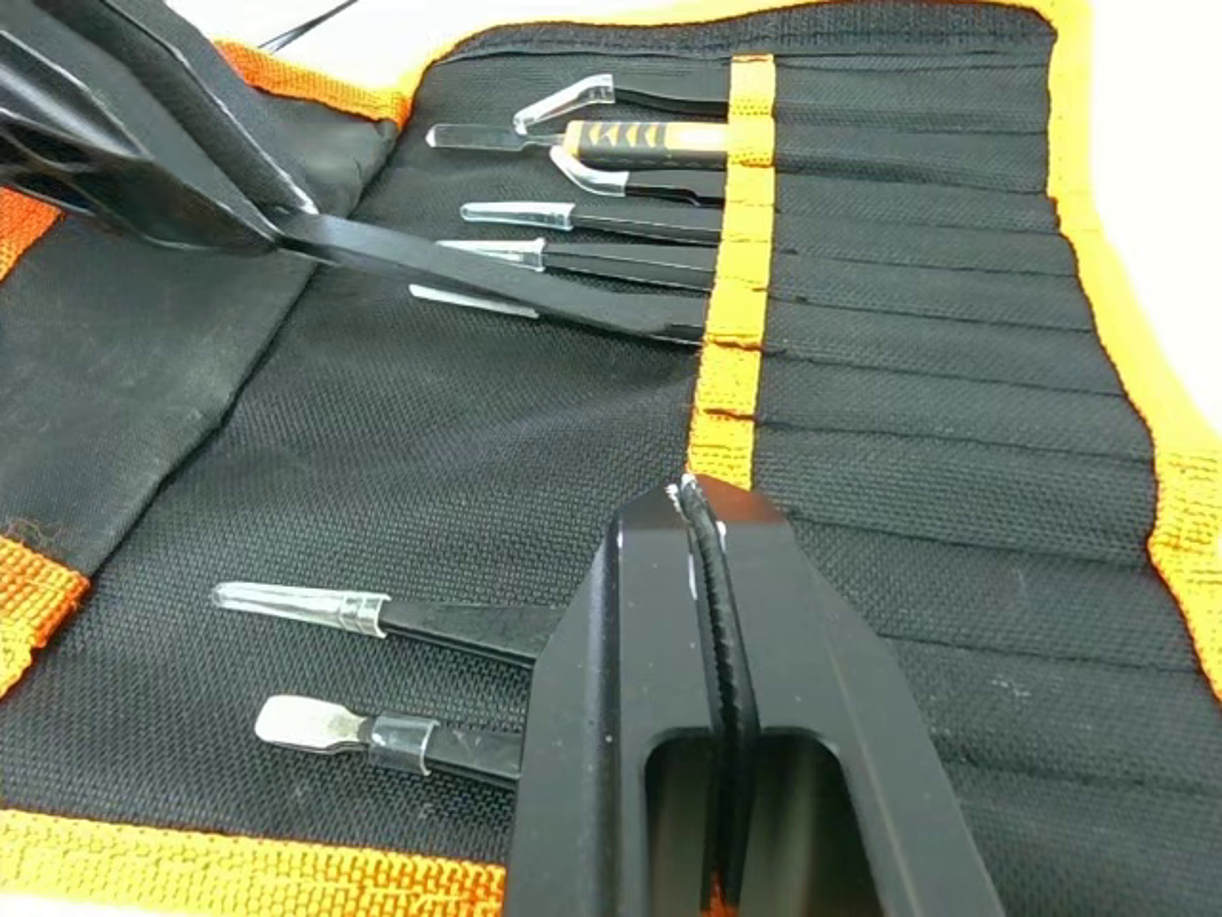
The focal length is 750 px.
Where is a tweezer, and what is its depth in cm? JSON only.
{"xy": [676, 224], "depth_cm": 15.2}
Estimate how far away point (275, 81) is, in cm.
17.7
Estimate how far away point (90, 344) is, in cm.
13.7
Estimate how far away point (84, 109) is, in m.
0.10
